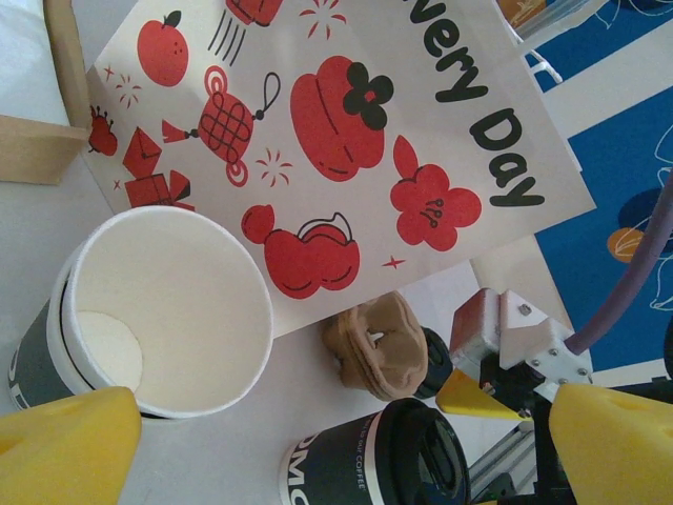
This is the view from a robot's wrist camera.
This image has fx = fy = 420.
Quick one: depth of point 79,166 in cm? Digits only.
28.6
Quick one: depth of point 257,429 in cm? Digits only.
31.3
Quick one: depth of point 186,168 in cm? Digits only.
25.0
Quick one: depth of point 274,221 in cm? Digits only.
22.9
